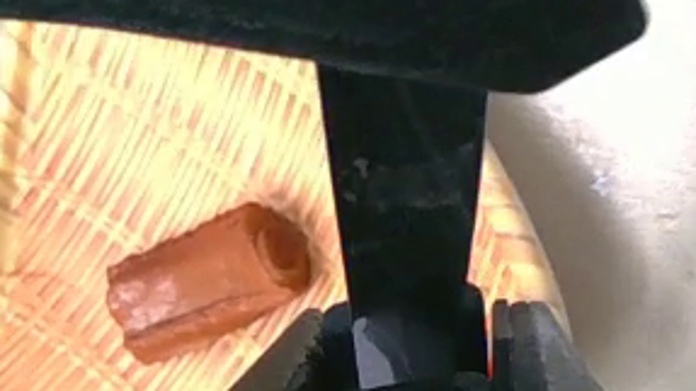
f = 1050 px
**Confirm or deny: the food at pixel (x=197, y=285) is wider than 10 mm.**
Yes

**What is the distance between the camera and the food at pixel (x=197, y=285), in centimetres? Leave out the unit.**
31.3

